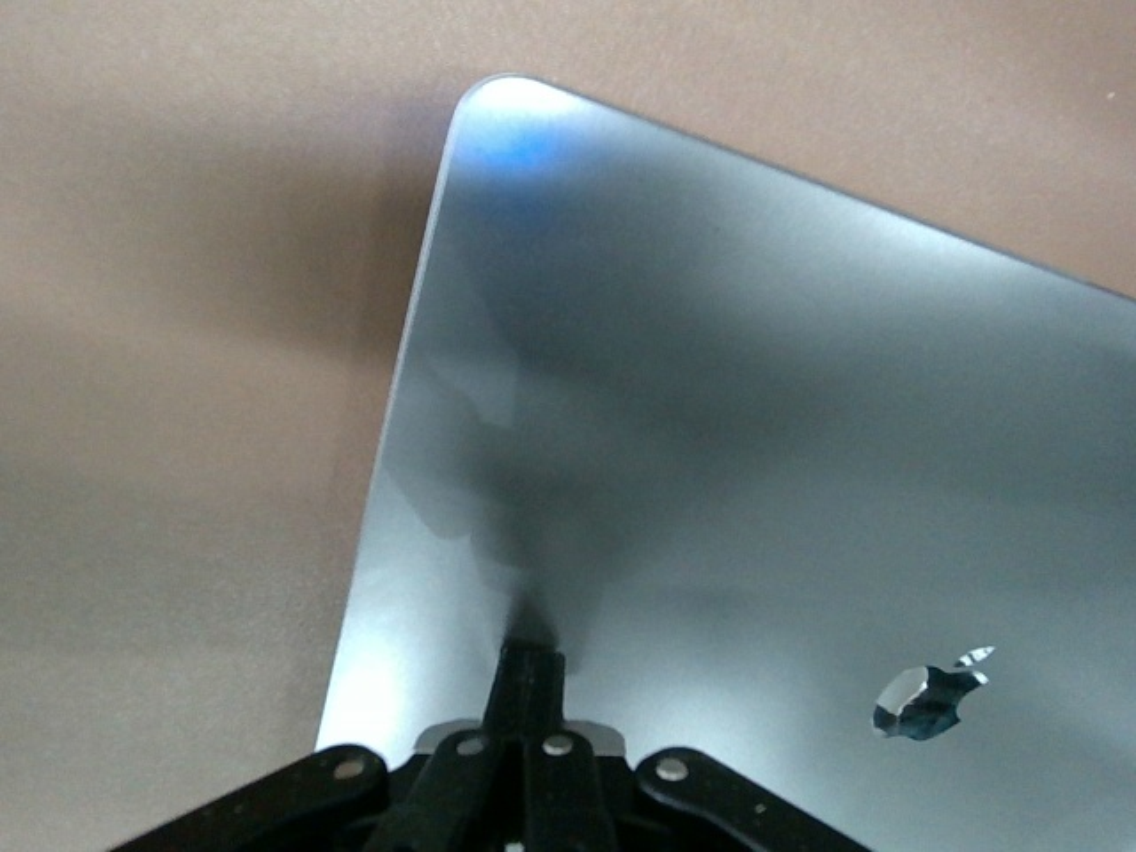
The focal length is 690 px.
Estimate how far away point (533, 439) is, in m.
0.135
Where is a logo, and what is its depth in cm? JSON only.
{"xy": [927, 698], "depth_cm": 18.9}
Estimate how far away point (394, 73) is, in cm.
10.6
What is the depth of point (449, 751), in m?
0.116
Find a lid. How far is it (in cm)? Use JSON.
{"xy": [764, 428], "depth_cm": 14.1}
